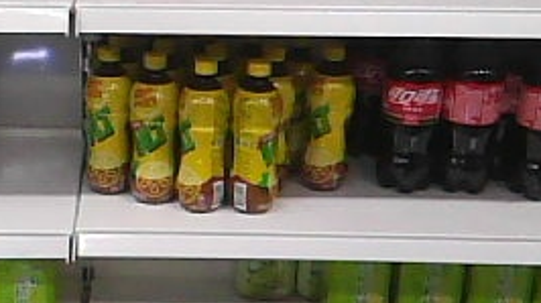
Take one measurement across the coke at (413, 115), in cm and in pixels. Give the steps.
True size: about 7.6 cm
Endpoints: (383, 113), (440, 118)
Apparent size = sqrt((440 - 383)^2 + (118 - 113)^2) = 57 px
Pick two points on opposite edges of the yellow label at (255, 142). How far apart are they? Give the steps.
True size: about 12.3 cm
Endpoints: (253, 183), (258, 92)
Apparent size = sqrt((258 - 253)^2 + (183 - 92)^2) = 91 px
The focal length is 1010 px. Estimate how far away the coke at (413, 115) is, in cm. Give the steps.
Distance = focal length * true size / apparent size = 1010 * 7.6 / 57 = 134.7 cm
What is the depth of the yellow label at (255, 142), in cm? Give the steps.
Distance = focal length * true size / apparent size = 1010 * 12.3 / 91 = 136.5 cm
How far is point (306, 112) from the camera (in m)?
1.390
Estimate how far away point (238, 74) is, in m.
1.317
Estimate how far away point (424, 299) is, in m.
1.520
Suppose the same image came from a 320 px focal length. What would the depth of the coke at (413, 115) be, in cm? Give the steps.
Distance = focal length * true size / apparent size = 320 * 7.6 / 57 = 42.7 cm
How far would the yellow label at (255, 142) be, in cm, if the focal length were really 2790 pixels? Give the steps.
Distance = focal length * true size / apparent size = 2790 * 12.3 / 91 = 377.1 cm
